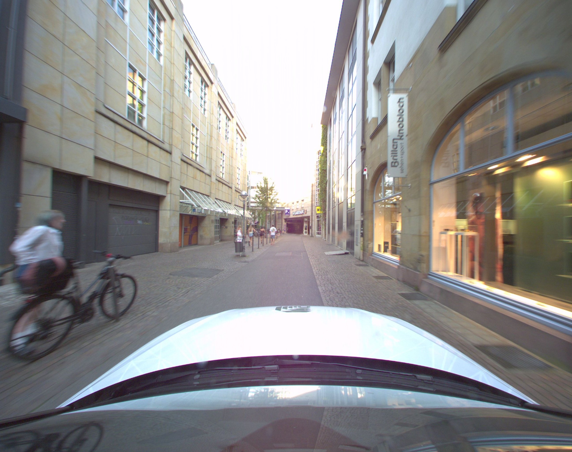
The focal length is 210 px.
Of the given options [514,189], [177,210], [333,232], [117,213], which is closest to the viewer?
[514,189]

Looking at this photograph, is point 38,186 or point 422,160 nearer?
point 422,160

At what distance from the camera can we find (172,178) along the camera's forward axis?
1194 cm

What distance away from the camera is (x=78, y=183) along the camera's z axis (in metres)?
7.17

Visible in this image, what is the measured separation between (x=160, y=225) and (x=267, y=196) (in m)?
19.5

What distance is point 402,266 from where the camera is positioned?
582 centimetres

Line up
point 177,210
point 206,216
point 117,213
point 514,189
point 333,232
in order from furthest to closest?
point 333,232 > point 206,216 > point 177,210 > point 117,213 > point 514,189

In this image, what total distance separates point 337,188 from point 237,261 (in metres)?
9.40

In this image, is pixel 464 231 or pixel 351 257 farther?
pixel 351 257

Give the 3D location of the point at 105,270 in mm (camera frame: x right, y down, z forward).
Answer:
(-2877, 697, 3334)

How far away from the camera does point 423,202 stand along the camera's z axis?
505 centimetres

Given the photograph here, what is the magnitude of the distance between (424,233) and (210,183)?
15665 mm

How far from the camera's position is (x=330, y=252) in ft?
39.9

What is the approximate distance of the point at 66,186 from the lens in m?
6.86

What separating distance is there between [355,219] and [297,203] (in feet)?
95.6

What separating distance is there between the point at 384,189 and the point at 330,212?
37.6 ft

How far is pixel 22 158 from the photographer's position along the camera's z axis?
5.33m

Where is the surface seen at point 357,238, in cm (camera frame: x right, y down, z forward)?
(316, 61, 1008)

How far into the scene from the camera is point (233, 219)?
22.7 metres

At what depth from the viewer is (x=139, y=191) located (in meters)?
10.3

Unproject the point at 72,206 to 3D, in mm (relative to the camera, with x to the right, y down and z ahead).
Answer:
(-7129, -574, 7021)

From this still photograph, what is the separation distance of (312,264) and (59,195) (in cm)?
859

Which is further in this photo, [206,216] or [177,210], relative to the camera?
[206,216]
